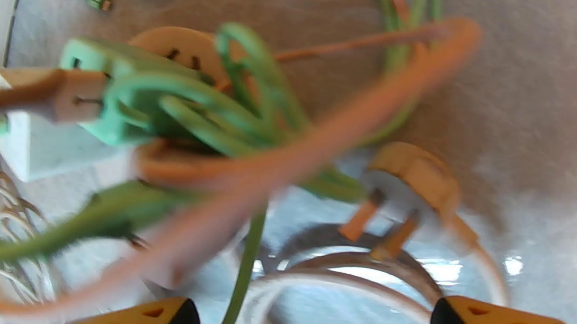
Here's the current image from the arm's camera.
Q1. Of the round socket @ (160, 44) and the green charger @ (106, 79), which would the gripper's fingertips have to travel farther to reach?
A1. the round socket

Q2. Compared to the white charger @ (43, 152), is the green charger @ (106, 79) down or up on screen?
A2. up

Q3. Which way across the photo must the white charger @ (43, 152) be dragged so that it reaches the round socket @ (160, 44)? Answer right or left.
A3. right

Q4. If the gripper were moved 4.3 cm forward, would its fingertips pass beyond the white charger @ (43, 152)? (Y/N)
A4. Y

